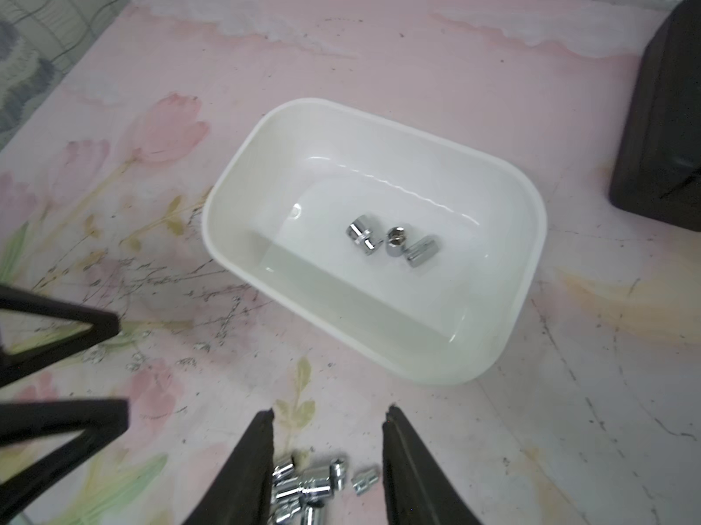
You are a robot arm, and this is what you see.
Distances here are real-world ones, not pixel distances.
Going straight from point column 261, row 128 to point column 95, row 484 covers 33.1 cm.
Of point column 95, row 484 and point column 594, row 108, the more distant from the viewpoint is point column 594, row 108.
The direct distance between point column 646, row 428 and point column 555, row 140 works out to 23.1 cm.
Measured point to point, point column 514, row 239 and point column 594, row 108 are 18.8 cm apart.
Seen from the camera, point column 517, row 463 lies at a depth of 22.5 cm.
